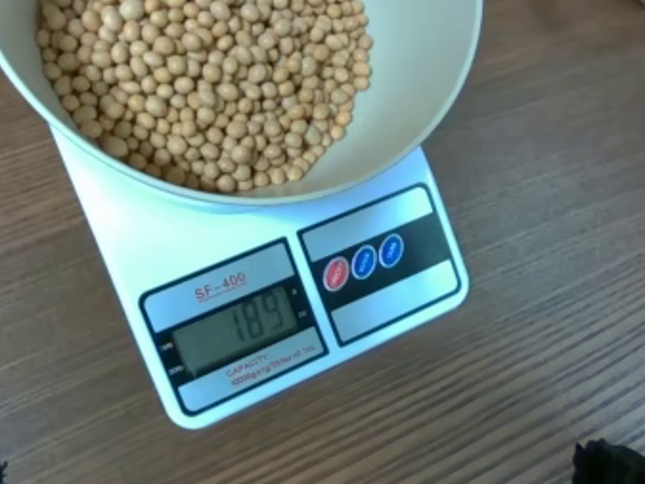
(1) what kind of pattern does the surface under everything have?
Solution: brown wood grain stripes
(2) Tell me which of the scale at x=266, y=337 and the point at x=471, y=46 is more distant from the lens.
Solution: scale at x=266, y=337
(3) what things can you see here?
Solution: a bowl of beans, a digital scale, a wooden surface
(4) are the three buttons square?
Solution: no, they're round
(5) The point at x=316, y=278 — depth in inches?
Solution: 11
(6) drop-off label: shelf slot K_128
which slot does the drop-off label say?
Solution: the label says shelf slot K_128.
